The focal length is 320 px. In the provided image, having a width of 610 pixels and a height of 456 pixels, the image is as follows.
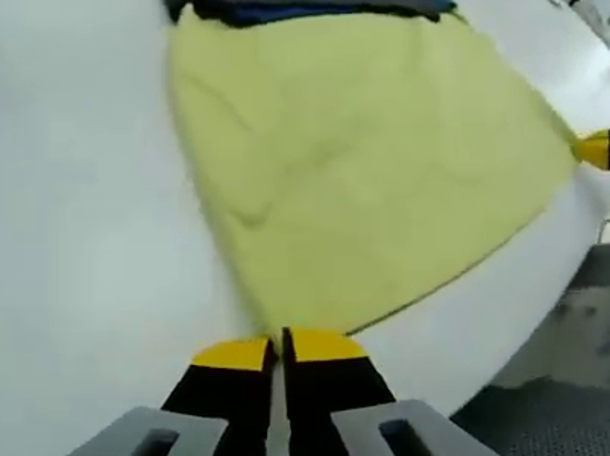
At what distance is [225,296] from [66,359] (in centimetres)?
8.3

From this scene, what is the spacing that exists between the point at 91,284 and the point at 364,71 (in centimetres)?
21.9

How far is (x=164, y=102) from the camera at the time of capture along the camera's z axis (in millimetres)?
166

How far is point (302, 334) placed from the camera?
0.110 metres

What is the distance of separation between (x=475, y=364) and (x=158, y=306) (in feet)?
0.537

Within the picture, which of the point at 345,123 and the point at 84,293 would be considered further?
the point at 345,123

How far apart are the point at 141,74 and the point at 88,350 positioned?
0.543 feet

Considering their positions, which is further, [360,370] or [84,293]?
[84,293]

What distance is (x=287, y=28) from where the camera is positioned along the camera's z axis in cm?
21.5

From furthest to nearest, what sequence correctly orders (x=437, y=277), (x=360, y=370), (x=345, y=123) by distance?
(x=345, y=123) → (x=437, y=277) → (x=360, y=370)

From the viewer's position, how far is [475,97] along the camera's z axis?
23.7cm

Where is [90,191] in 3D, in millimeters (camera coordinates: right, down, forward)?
(-108, -15, 137)

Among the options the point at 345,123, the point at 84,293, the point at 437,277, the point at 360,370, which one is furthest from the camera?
the point at 345,123

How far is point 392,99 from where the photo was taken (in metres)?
0.208

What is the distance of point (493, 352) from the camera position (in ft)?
0.505

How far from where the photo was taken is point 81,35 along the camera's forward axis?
0.172 meters

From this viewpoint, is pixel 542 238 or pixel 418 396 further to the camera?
pixel 542 238

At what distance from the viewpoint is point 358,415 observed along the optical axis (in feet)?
0.214

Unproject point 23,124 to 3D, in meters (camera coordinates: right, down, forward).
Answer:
(-0.176, -0.058, 0.137)

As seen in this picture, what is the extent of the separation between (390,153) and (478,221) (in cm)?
7.3

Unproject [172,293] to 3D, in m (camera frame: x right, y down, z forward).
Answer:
(-0.057, 0.030, 0.131)

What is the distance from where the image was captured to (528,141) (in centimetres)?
23.6

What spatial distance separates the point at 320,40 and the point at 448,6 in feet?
0.734
